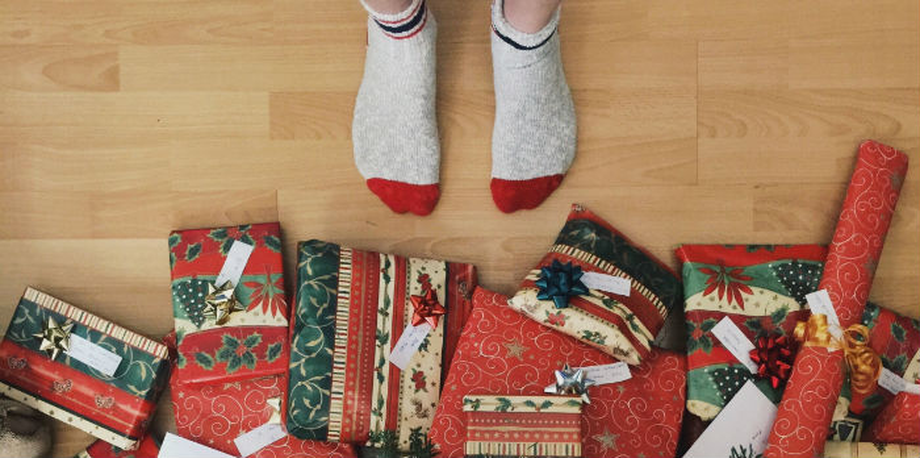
Input: Tell me how far into the scene the point at <801, 15> sits, measured from the camera. Use m. Roughly is fine.
Output: Roughly 1.3 m.
Input: I'd like the distance from the camera to the point at <844, 342>. Use m. Roughly is fine.
Output: Roughly 1.2 m.
Input: What's the depth to the gold gift bow located at <851, 348>, in m? Roughly is fine.
Output: Roughly 1.2 m.
Input: Estimate how far from the lens the wrapped christmas present located at <371, 344> is. Use m. Roughly is fine.
Output: Roughly 1.2 m.
Input: Camera-to-point at <765, 155> range, in m? Roughly is fine.
Output: Roughly 1.3 m.
